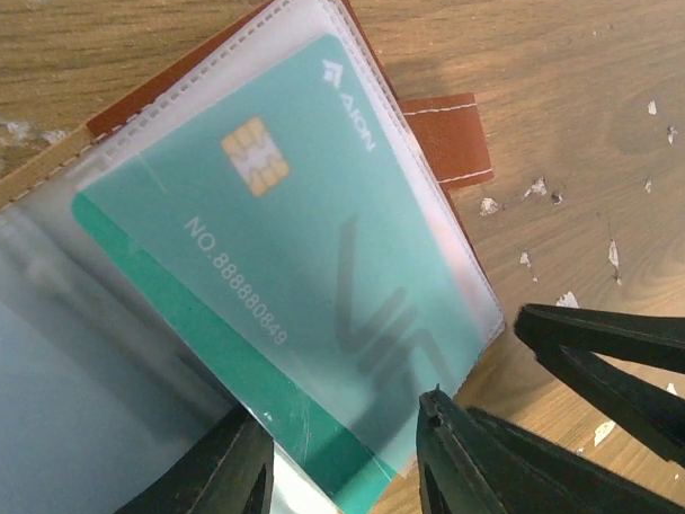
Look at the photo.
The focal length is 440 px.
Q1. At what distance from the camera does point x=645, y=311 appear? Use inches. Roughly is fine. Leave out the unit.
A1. 8

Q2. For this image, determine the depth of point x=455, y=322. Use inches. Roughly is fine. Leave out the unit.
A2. 4

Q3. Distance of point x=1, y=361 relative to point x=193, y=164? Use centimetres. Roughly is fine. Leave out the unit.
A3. 4

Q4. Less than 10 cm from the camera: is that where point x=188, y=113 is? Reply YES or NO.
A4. YES.

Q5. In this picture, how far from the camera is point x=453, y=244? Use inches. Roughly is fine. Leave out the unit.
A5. 4

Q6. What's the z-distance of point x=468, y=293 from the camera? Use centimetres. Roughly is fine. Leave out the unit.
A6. 11

